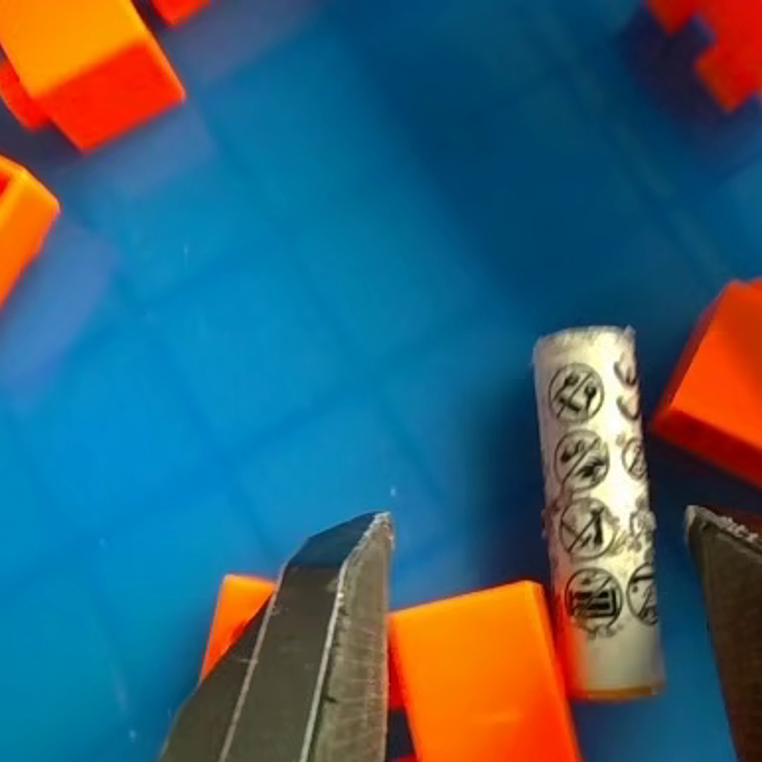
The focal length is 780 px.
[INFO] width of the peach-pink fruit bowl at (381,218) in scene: Not in view.
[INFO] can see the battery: Y.
